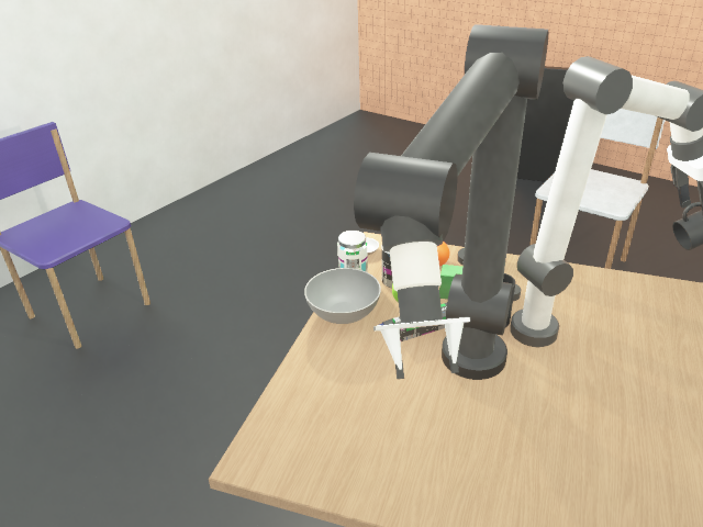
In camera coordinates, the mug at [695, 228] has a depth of 1.4 m.
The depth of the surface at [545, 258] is 1.2 m.
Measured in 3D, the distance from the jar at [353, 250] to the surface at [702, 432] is 0.8 m.
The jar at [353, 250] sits 1.5 m from the camera.
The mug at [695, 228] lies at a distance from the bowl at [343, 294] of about 0.8 m.
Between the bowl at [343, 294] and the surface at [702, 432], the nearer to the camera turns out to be the surface at [702, 432].
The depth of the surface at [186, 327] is 2.9 m.
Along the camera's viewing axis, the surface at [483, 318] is 1.2 m out.
